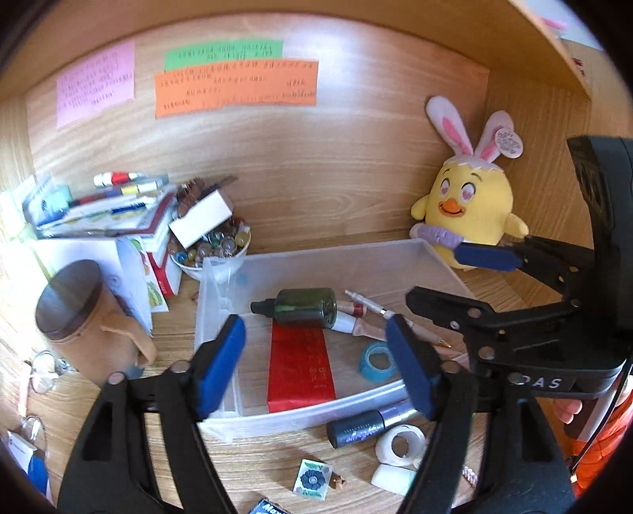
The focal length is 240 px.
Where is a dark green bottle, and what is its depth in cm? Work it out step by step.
Location: (295, 307)
Edges: (293, 289), (293, 325)
Apparent size = 325 − 289 = 36 px
True size ≈ 3.6 cm
Distance from the camera = focal length × true size / apparent size = 240 × 3.6 / 36 = 24.0 cm
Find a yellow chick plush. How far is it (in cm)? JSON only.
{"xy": [467, 204], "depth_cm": 28.9}
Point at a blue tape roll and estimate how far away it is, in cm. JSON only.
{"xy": [370, 372], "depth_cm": 21.0}
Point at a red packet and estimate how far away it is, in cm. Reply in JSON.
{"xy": [300, 373], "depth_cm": 19.3}
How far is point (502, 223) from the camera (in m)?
0.272
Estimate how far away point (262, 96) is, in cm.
25.1
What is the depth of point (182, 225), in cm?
24.7
